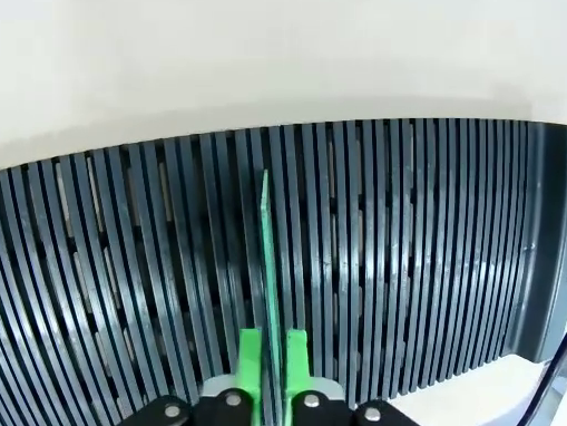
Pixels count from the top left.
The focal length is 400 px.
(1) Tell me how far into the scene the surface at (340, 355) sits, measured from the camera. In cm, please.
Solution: 21.9 centimeters
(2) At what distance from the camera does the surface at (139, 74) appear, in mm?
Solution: 179 millimeters
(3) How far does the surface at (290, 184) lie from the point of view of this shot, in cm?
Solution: 18.9 centimeters
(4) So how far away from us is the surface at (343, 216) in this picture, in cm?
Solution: 20.0 centimeters
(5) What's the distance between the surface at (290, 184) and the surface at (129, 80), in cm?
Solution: 9.4 centimeters
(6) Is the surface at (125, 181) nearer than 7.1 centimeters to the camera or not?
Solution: no
